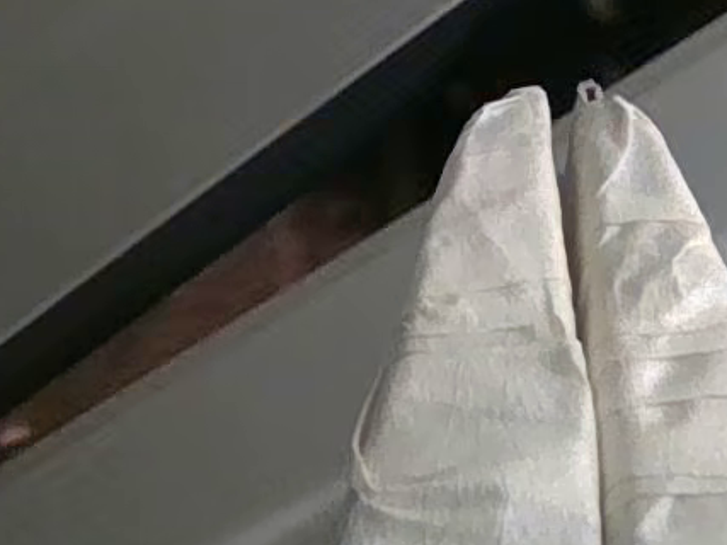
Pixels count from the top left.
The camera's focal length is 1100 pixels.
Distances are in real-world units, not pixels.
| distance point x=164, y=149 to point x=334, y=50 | 3 cm |
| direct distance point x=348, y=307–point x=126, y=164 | 5 cm |
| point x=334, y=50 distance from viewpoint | 17 cm |
